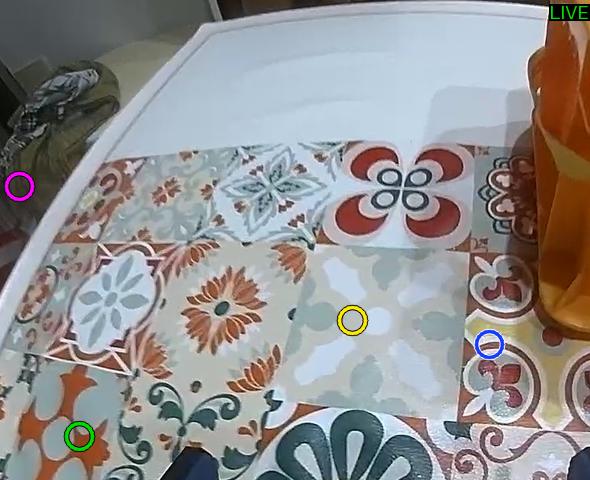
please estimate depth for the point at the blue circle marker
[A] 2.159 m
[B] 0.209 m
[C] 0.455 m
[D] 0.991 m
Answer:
[B] 0.209 m
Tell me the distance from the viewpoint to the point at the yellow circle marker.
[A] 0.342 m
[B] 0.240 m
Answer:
[B] 0.240 m
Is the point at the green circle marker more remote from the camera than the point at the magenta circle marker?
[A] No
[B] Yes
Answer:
[A] No
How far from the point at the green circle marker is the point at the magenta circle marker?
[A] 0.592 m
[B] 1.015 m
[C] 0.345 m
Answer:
[B] 1.015 m
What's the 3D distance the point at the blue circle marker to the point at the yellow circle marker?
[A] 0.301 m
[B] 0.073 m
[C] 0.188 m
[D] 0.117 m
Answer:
[B] 0.073 m
